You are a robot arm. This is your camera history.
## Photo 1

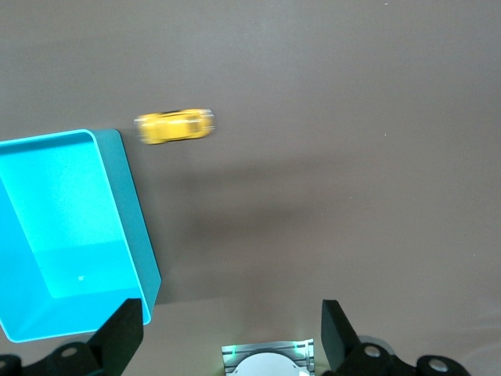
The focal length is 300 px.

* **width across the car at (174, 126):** 4.5 centimetres
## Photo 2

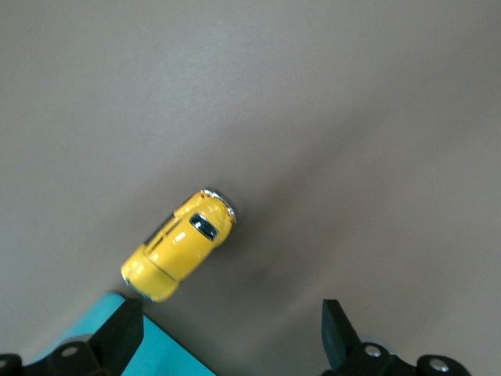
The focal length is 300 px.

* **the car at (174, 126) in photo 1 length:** 12.4 centimetres
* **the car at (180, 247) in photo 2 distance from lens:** 23.6 centimetres
